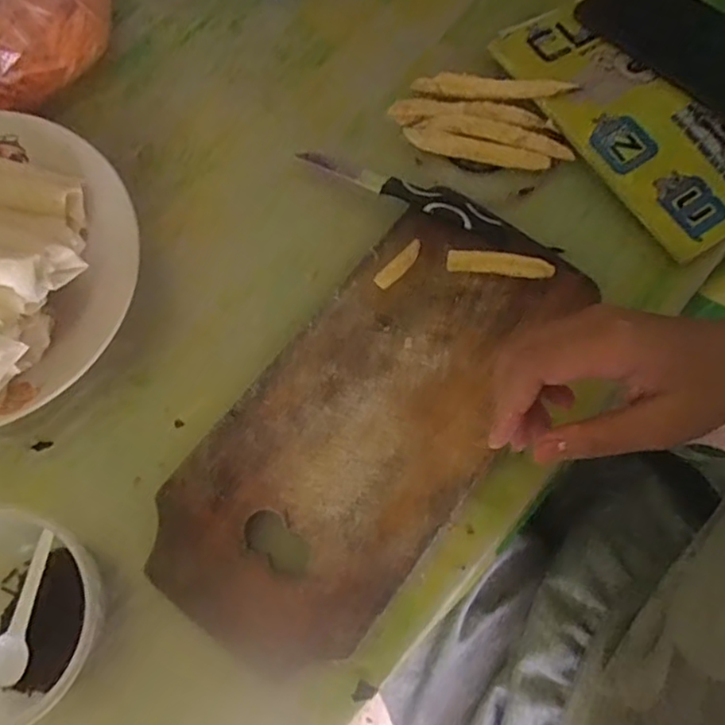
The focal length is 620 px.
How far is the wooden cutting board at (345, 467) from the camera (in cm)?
36.7
